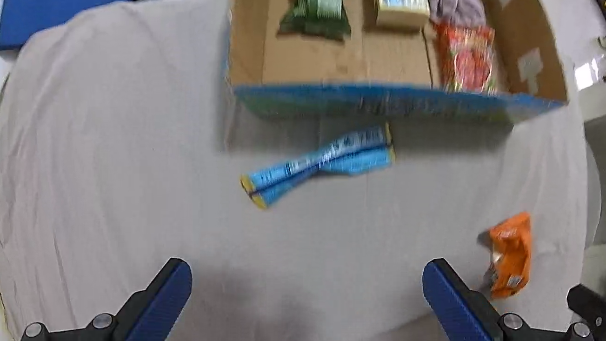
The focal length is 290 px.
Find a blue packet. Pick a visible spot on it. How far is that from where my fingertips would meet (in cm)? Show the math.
Where the fingertips would meet: pixel (304, 251), depth ≈ 13.1 cm
Blue packet: pixel (317, 166), depth ≈ 30.1 cm
Forward = object depth - fingertip depth = 30.1 - 13.1 = 17.0 cm
Right of the fingertips ≈ 1.3 cm
Down from the fingertips ≈ -4.6 cm
Distance = √(forward² + right² + down²) = √(17.0² + 1.3² + (-4.6)²) = 17.7 cm
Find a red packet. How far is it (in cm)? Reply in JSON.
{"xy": [466, 59], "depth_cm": 27.1}
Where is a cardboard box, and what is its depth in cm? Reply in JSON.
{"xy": [396, 103], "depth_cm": 25.3}
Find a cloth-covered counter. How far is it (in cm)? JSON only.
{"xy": [117, 186], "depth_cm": 32.5}
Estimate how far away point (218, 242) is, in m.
0.311
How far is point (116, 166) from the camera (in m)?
0.327
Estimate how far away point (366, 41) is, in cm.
31.3
